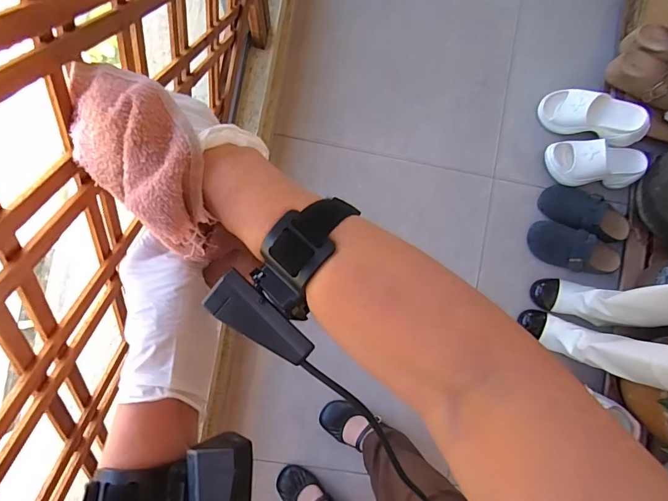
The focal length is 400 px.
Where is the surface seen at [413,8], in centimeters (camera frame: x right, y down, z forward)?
(20.2, -61.0, 100.6)

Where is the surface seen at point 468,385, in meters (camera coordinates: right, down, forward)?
(0.063, 0.063, 0.186)

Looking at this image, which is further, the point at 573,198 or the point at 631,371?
the point at 573,198

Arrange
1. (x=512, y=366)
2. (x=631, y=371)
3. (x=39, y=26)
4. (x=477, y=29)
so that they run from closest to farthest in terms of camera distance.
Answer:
(x=512, y=366) → (x=39, y=26) → (x=631, y=371) → (x=477, y=29)

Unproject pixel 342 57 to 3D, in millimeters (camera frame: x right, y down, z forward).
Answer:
(22, -484, 999)

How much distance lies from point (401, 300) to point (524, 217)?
0.99 metres

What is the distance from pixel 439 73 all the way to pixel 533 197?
408mm

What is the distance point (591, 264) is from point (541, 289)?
13.6 centimetres

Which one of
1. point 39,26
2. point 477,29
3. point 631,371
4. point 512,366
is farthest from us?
point 477,29

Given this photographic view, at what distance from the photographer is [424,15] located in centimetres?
100.8

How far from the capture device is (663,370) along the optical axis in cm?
69.2

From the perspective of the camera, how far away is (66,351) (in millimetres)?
308

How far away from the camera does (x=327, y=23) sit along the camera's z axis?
3.301ft

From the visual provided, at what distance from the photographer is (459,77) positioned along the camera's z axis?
1028 millimetres

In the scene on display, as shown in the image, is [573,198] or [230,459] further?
[573,198]

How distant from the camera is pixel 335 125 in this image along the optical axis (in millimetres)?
1028

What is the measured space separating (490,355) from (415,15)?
1.05 meters

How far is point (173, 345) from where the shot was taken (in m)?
0.25

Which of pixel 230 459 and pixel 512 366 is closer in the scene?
pixel 512 366

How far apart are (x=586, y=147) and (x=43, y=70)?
3.636 feet

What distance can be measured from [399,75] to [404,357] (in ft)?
3.19

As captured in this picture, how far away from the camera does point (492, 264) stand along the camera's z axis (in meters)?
1.09

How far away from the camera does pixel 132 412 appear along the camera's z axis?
23.8cm
